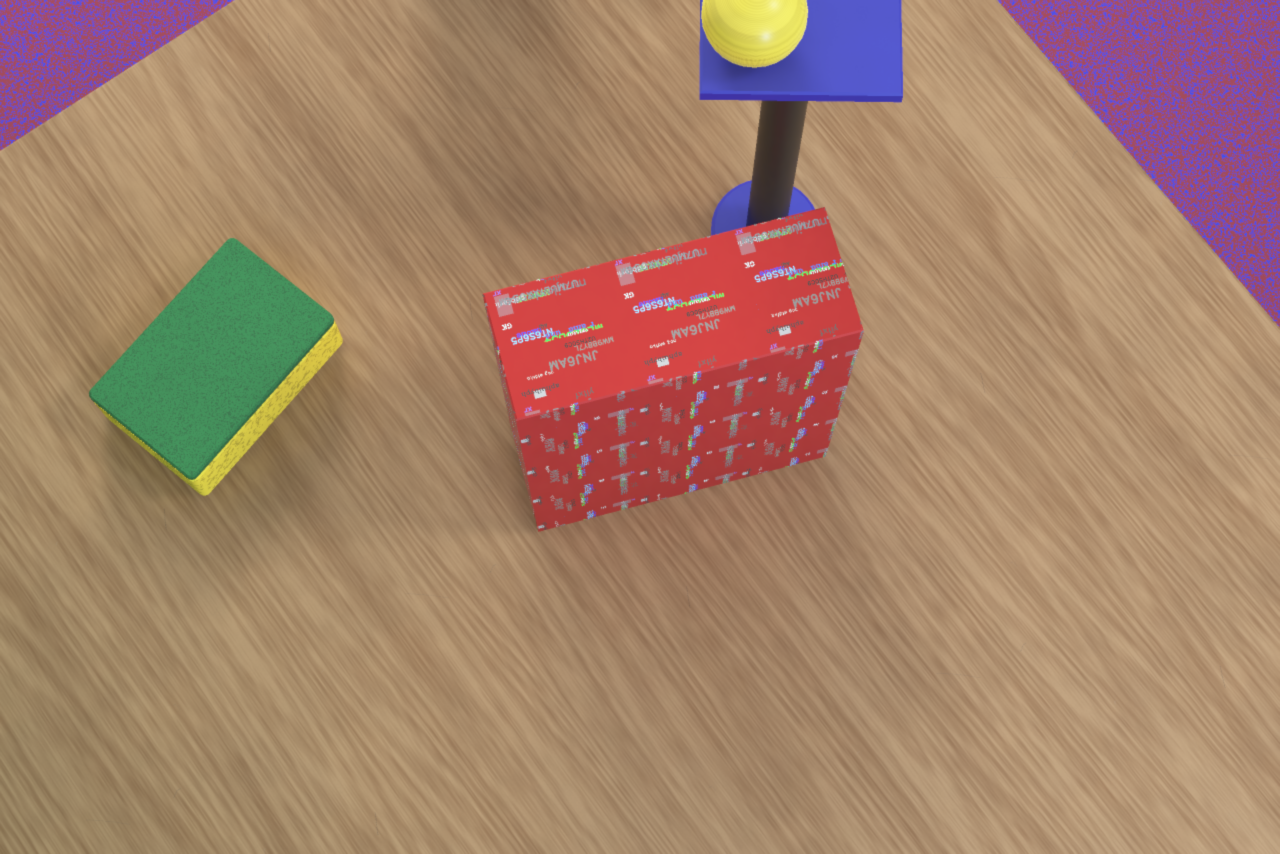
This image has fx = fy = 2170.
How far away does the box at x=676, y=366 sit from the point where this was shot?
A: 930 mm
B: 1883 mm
A
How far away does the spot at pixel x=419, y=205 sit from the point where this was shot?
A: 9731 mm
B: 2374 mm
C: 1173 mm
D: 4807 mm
C
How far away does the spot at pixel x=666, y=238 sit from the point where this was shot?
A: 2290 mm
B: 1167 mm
B
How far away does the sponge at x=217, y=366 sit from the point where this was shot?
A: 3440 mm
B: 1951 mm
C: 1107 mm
C
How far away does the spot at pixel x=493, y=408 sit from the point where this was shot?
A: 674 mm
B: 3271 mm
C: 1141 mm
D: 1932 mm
C
